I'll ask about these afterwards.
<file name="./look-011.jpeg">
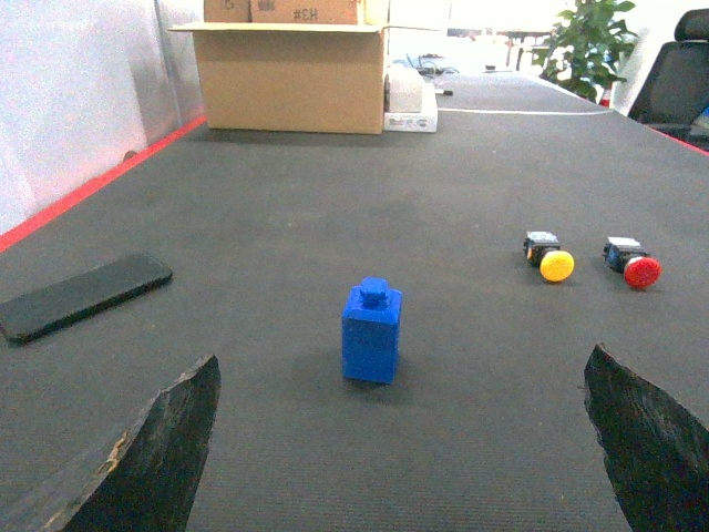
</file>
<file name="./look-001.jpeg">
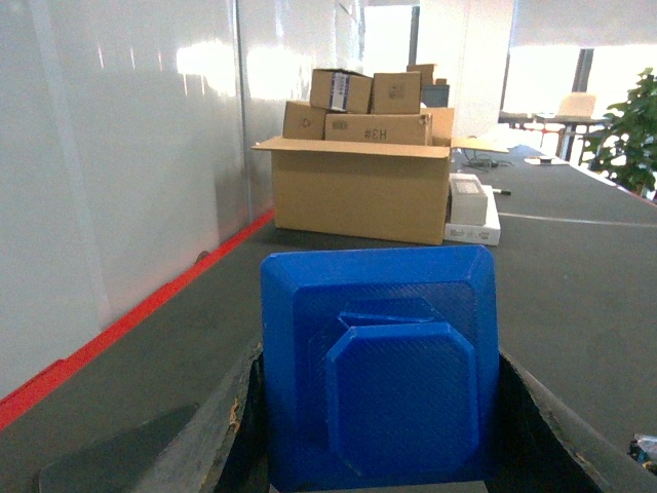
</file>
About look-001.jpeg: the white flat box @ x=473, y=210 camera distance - 42.9 inches
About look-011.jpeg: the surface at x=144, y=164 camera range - 36.7 inches
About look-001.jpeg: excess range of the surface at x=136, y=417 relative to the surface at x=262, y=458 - 17.3 inches
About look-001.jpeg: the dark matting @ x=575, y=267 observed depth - 38.3 inches
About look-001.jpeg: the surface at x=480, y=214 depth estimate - 42.9 inches
